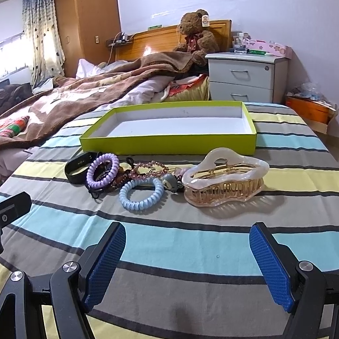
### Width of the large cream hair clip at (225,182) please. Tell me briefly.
2.3 inches wide.

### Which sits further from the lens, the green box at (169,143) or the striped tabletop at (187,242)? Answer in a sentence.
It would be the green box.

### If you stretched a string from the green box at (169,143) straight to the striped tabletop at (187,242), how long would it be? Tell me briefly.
Around 6.0 inches, point to point.

